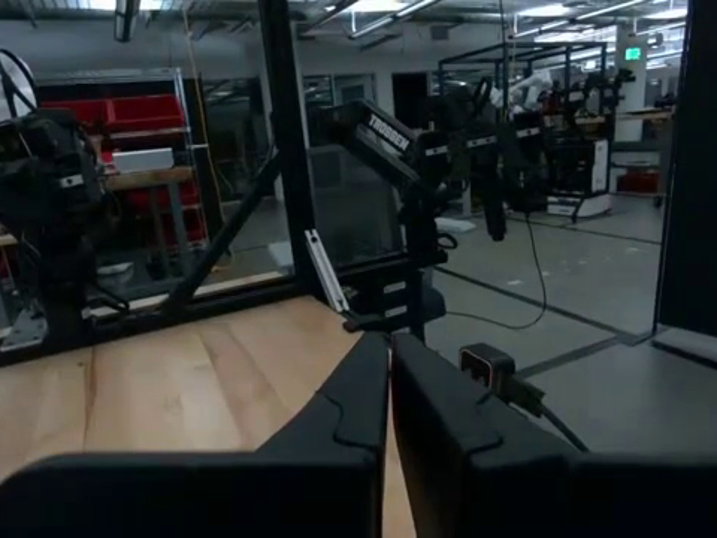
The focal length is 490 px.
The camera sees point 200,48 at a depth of 4.24 m.
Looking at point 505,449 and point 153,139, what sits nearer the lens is point 505,449.
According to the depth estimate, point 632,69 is 4.76 m from the camera.
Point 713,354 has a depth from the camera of 2.09 m.
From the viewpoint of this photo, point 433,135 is 0.78 m away.
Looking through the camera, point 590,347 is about 2.24 m away.
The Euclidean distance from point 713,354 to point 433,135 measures 2.02 m.
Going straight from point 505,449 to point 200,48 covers 4.83 m.
